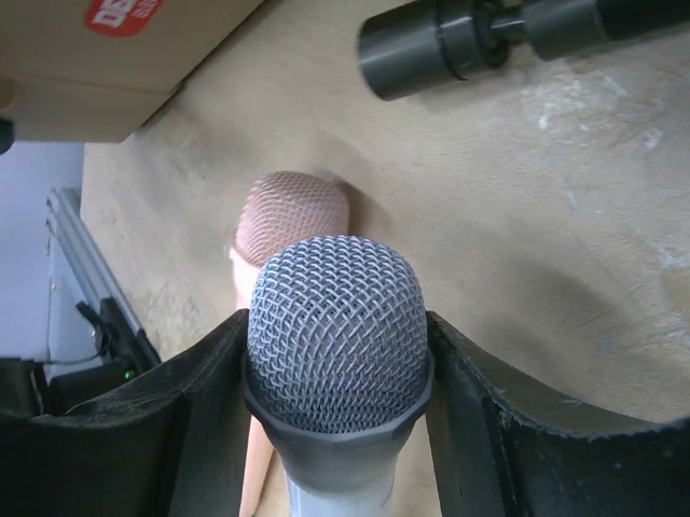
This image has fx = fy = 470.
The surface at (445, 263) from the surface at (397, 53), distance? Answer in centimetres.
7.4 cm.
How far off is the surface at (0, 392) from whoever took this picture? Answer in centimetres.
31.9 cm.
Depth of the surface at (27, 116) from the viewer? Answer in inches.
10.8 in.
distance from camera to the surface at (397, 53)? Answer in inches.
5.7 in.
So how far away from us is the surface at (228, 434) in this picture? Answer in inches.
4.0 in.
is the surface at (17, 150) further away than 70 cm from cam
No.
